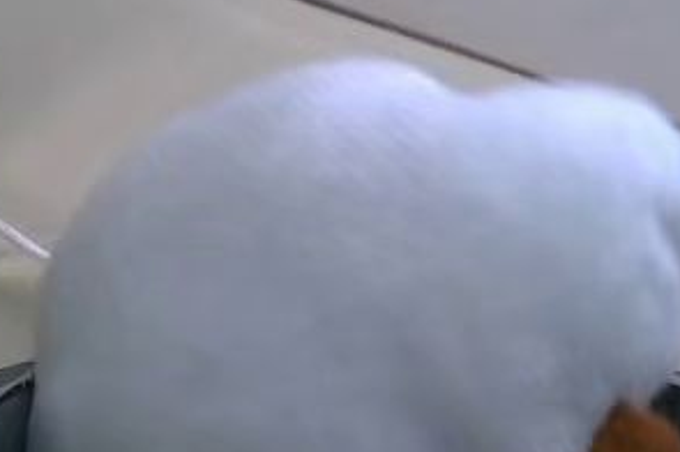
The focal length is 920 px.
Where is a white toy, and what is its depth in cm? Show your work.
Pixel: (344, 363)
Edges: (33, 404), (589, 445)
Apparent size = √((589 − 33)² + (445 − 404)²) = 558 px
True size ≈ 5.1 cm
Distance = focal length × true size / apparent size = 920 × 5.1 / 558 = 8.4 cm
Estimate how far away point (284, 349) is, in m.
0.079
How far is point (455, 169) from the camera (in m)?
0.082
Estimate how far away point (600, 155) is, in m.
0.085
